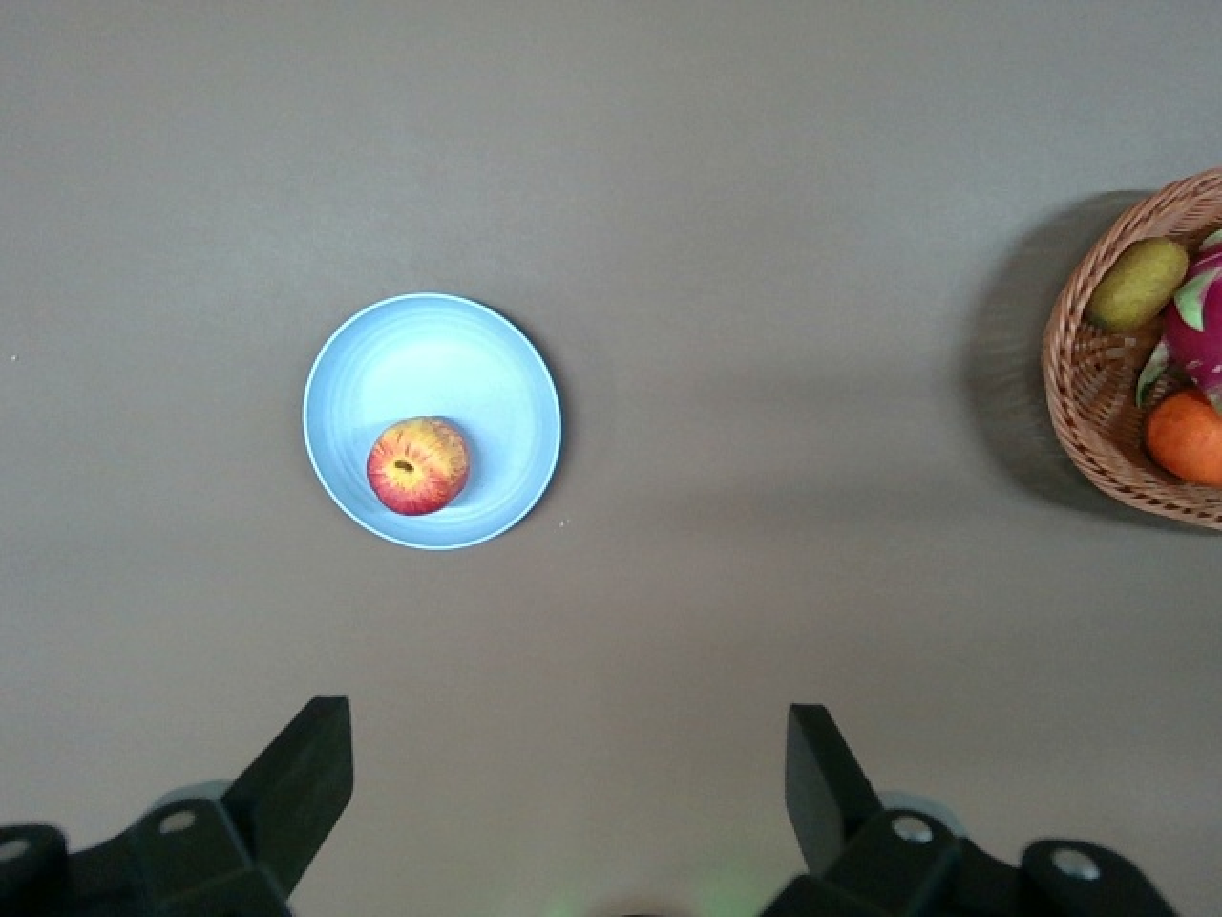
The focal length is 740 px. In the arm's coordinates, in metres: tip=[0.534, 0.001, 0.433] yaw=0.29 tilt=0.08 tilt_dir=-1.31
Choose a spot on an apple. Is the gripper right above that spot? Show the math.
Apple: at (415, 467)
Going straight down, the gripper lands at: (605, 452)
Gap right in the picture ≈ -0.137 m
Gap up in the picture ≈ 0.001 m
Picture right, in the arm's axes = (cos(yaw), sin(yaw)) = (cos(0.29), sin(0.29)) = (0.958, 0.286)
Picture up, in the arm's axes = (-sin(yaw), cos(yaw)) = (-0.286, 0.958)
Move = gap right × picture right + gap up × picture up = -0.137 × (0.958, 0.286) + 0.001 × (-0.286, 0.958) = (-0.132, -0.038) m
New position = tip + move = (0.534, 0.001) + (-0.132, -0.038) = (0.402, -0.037) m
Distance to move = √((-0.132)² + (-0.038)²) = 0.137 m
Lined up (within 0.02 m)? 0.137 ≥ 0.02, so no
